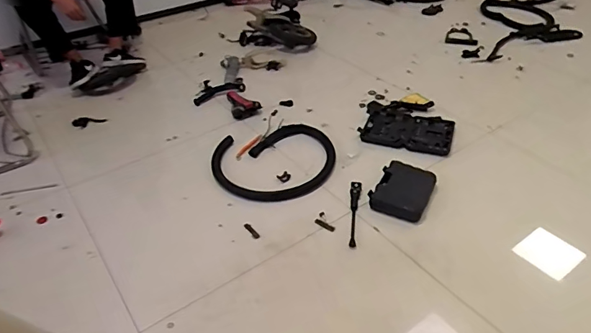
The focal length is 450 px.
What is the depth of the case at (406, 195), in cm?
165.5
